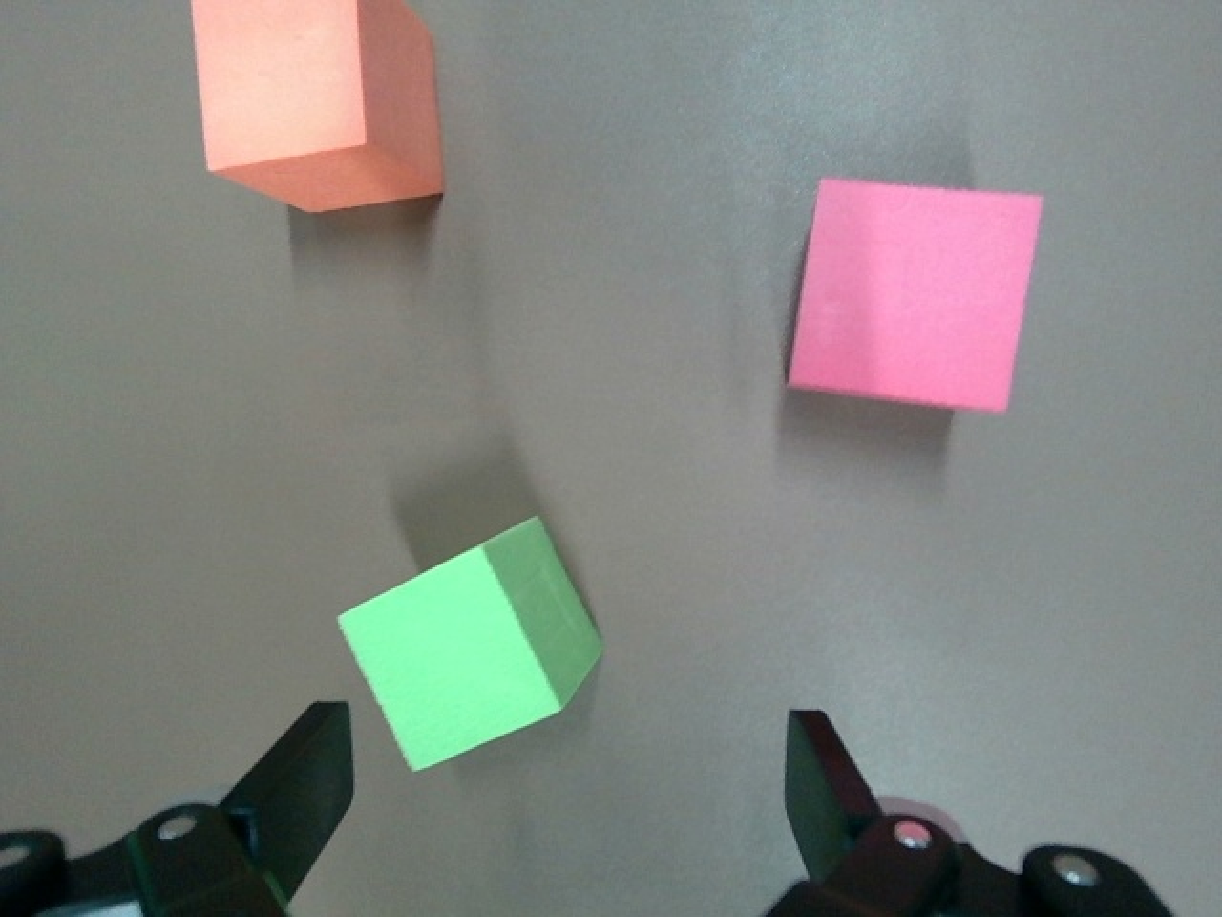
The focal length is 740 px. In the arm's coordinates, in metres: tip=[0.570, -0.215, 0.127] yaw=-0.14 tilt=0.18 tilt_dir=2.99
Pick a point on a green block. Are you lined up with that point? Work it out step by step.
Green block: pixel (472, 650)
Spot straight below the gripper: (651, 596)
Gap right in the picture ≈ -0.052 m
Gap up in the picture ≈ -0.005 m
Picture right, in the arm's axes = (cos(yaw), sin(yaw)) = (cos(-0.14), sin(-0.14)) = (0.990, -0.140)
Picture up, in the arm's axes = (-sin(yaw), cos(yaw)) = (0.140, 0.990)
Move = gap right · picture right + gap up · picture up = -0.052 · (0.990, -0.140) + (-0.005) · (0.140, 0.990) = (-0.052, 0.002) m
Goal = tip + move = (0.570, -0.215) + (-0.052, 0.002) = (0.518, -0.213) m
Length of the move = √((-0.052)² + 0.002²) = 0.052 m
Lined up (within 0.02 m)? 0.052 ≥ 0.02, so no
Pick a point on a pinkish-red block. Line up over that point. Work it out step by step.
Pinkish-red block: pixel (919, 272)
Spot straight below the gripper: (651, 596)
Gap right in the picture ≈ 0.086 m
Gap up in the picture ≈ 0.111 m
Picture right, in the arm's axes = (cos(yaw), sin(yaw)) = (cos(-0.14), sin(-0.14)) = (0.990, -0.140)
Picture up, in the arm's axes = (-sin(yaw), cos(yaw)) = (0.140, 0.990)
Move = gap right · picture right + gap up · picture up = 0.086 · (0.990, -0.140) + 0.111 · (0.140, 0.990) = (0.101, 0.098) m
Goal = tip + move = (0.570, -0.215) + (0.101, 0.098) = (0.671, -0.117) m
Length of the move = √(0.101² + 0.098²) = 0.141 m
Lined up to begin with (within 0.02 m)? 0.141 ≥ 0.02, so no
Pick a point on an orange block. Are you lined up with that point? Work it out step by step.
Orange block: pixel (316, 86)
Spot straight below the gripper: (651, 596)
Gap right in the picture ≈ -0.097 m
Gap up in the picture ≈ 0.178 m
Picture right, in the arm's axes = (cos(yaw), sin(yaw)) = (cos(-0.14), sin(-0.14)) = (0.990, -0.140)
Picture up, in the arm's axes = (-sin(yaw), cos(yaw)) = (0.140, 0.990)
Move = gap right · picture right + gap up · picture up = -0.097 · (0.990, -0.140) + 0.178 · (0.140, 0.990) = (-0.071, 0.190) m
Goal = tip + move = (0.570, -0.215) + (-0.071, 0.190) = (0.499, -0.025) m
Length of the move = √((-0.071)² + 0.190²) = 0.203 m
Lined up (within 0.02 m)? 0.203 ≥ 0.02, so no
